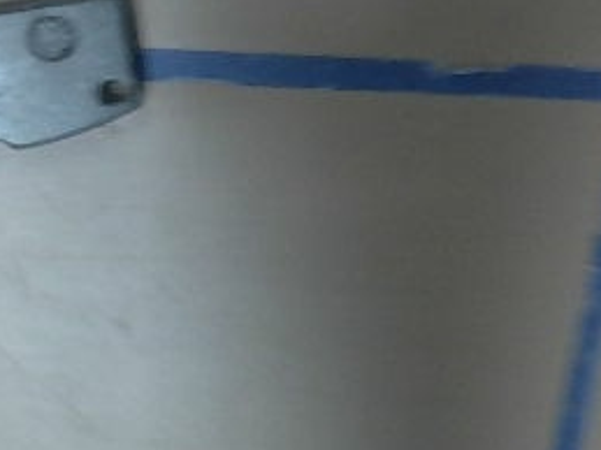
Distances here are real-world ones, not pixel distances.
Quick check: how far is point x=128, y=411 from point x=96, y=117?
0.105 meters

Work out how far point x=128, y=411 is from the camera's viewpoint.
0.359 meters

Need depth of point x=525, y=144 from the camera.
0.340 meters

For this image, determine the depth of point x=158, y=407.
0.359 meters

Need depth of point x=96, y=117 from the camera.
0.316 meters

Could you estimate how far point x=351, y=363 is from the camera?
0.360 meters

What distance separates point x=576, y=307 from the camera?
0.359 meters

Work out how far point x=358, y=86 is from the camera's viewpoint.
0.330 meters

